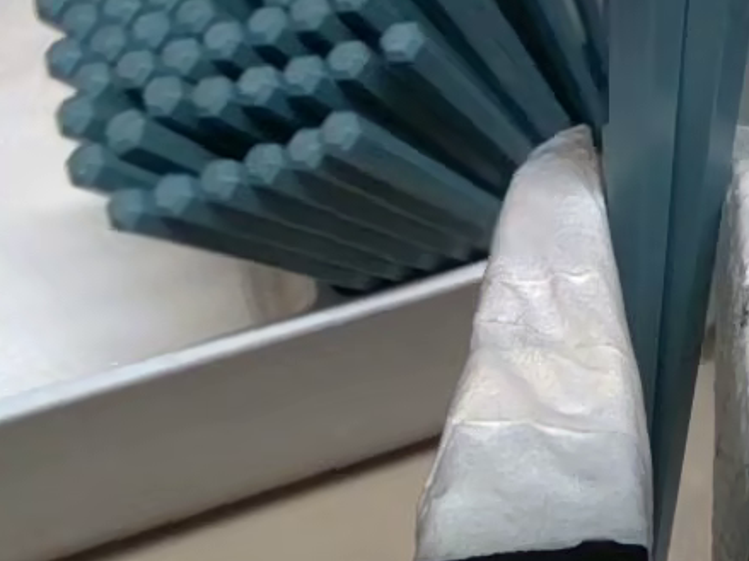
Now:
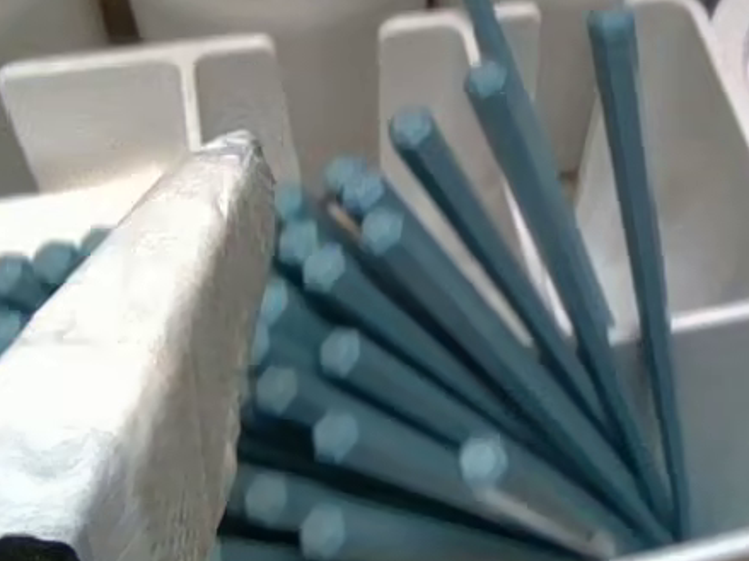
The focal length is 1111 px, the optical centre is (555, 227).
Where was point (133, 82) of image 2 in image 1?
out of view
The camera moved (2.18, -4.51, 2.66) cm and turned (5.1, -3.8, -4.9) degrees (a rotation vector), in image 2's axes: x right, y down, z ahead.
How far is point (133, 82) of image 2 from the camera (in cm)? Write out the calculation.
Match in image 1: out of view, so can't triangulate
Estimated depth ≈ 28.0 cm
